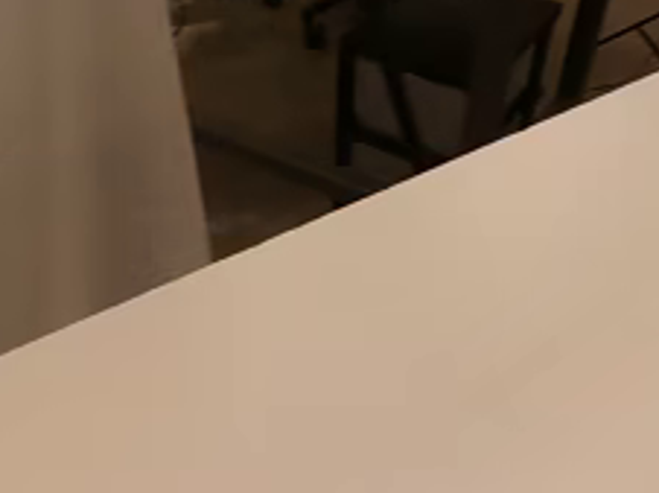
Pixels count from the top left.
<question>Estimate how far from the lens pixel 502,339 is. I need it in meters.</question>
<answer>0.490</answer>
<question>Estimate how far from the lens pixel 476,357 is. I need it in meters.</question>
<answer>0.481</answer>
<question>Estimate how far from the lens pixel 485,401 is. I need it in meters.</question>
<answer>0.459</answer>
<question>Estimate how far from the lens pixel 514,158 is. I need it in meters.</question>
<answer>0.608</answer>
<question>Estimate how far from the lens pixel 581,129 is. I need it in meters.</question>
<answer>0.632</answer>
